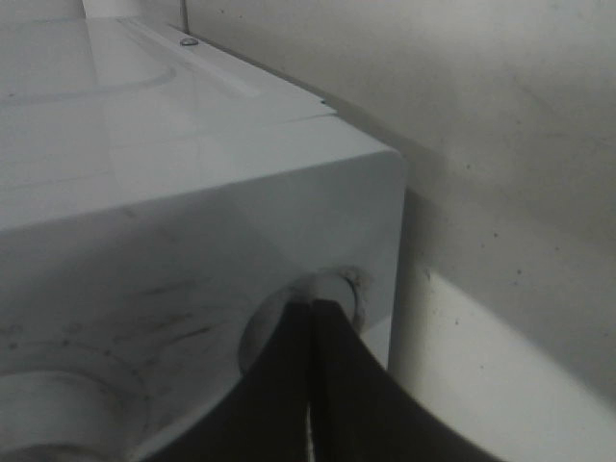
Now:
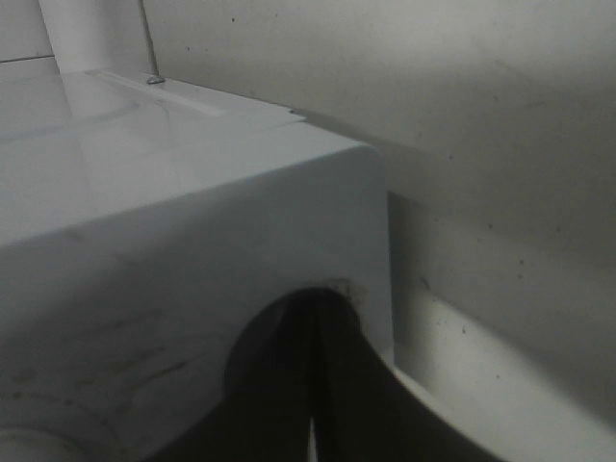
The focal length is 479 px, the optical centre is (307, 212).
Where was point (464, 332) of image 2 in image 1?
[456, 325]
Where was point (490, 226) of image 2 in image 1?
[495, 236]
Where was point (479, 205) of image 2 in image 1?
[488, 215]
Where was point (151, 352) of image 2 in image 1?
[180, 317]
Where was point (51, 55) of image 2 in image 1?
out of view
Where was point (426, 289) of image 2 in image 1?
[427, 280]
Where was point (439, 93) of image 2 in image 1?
[466, 106]
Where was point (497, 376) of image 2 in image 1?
[480, 368]
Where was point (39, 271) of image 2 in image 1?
[95, 241]
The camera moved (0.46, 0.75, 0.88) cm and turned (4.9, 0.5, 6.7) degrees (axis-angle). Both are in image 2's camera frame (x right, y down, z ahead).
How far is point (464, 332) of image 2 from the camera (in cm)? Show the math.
Match in image 1: (456, 325)
Lens distortion: small
Corrected for the turn = (456, 325) rotated by (-4.9, -0.5, -6.7) degrees = (470, 350)
Parallax in y = 350 - 332 = 18 px
Pixels from centre = 350 - 212 = 138 px
Depth = (focal length · move down - pixels from centre · move ahead) / parallax = (479 · 0.75 - 138 · 0.88) / 18 = (359.25 - 121.44) / 18 = 237.81 / 18 = 13.2 cm
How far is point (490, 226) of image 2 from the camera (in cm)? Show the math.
Match in image 1: (495, 236)
Lens distortion: small
Corrected for the turn = (495, 236) rotated by (-4.9, -0.5, -6.7) degrees = (495, 255)
Parallax in y = 255 - 226 = 29 px
Pixels from centre = 255 - 212 = 43 px
Depth = (focal length · move down - pixels from centre · move ahead) / parallax = (479 · 0.75 - 43 · 0.88) / 29 = (359.25 - 37.84) / 29 = 321.41 / 29 = 11.1 cm
